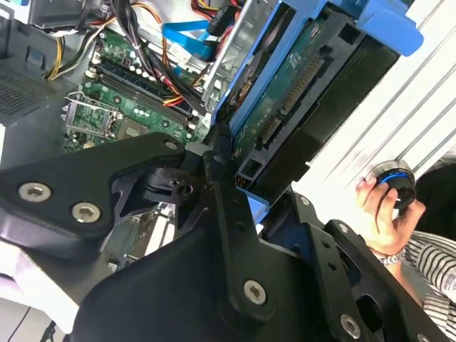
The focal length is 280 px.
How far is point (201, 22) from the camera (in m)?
0.263
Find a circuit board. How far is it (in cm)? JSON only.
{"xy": [271, 110], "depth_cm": 10.7}
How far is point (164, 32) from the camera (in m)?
0.218
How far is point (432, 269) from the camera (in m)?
0.659
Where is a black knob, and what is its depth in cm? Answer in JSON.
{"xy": [393, 172], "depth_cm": 44.5}
